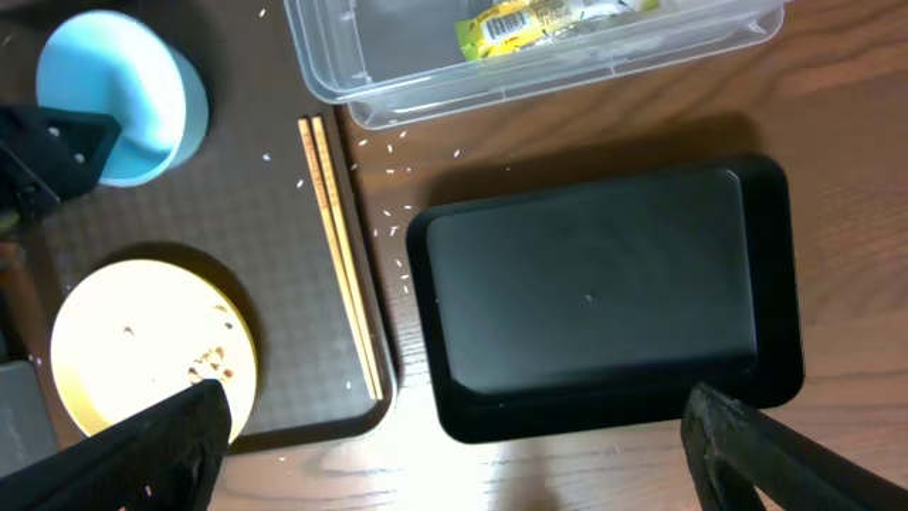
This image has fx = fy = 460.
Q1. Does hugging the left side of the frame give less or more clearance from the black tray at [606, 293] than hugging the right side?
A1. more

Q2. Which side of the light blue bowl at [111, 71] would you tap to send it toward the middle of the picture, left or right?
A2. left

